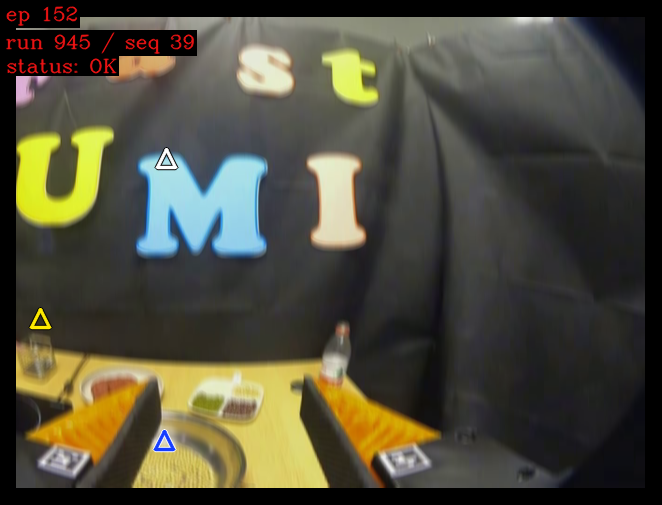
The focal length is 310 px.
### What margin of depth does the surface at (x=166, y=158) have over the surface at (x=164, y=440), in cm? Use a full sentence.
The surface at (x=166, y=158) sits deeper in the scene than the surface at (x=164, y=440), by 30.5 centimetres.

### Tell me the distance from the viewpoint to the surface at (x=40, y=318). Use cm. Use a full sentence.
The range from the camera to the surface at (x=40, y=318) is 53.5 centimetres.

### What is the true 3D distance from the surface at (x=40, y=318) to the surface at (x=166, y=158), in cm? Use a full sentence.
Going straight from the surface at (x=40, y=318) to the surface at (x=166, y=158) covers 66.7 centimetres.

